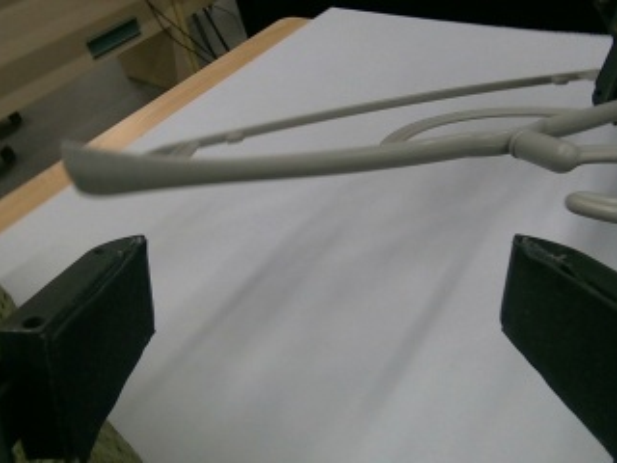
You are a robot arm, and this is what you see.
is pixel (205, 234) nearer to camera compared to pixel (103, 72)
yep
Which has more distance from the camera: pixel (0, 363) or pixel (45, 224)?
pixel (45, 224)
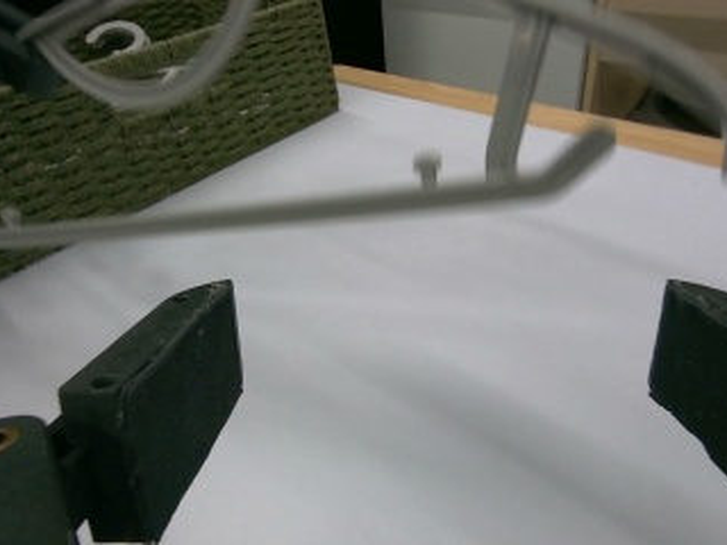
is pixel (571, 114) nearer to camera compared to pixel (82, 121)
nope
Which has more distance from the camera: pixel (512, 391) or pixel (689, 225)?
pixel (689, 225)
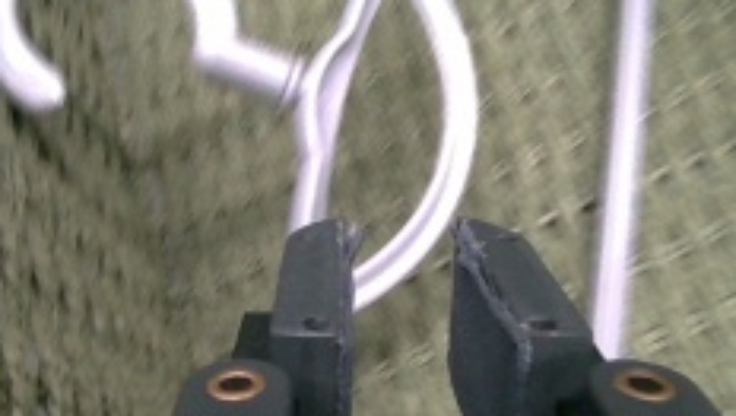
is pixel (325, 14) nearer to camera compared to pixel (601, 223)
nope
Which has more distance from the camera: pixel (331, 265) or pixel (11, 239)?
pixel (11, 239)
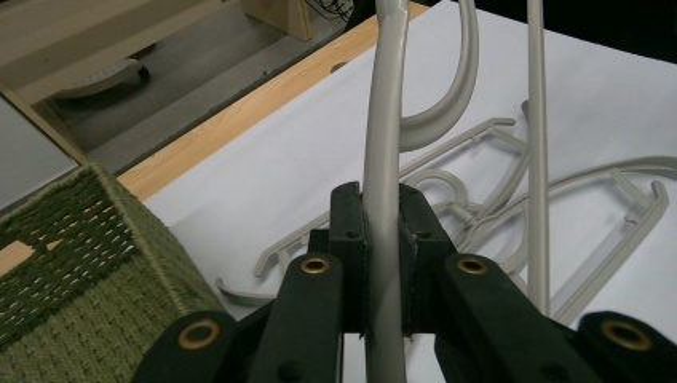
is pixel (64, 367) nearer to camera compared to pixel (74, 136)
yep
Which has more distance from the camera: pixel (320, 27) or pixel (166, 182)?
pixel (320, 27)
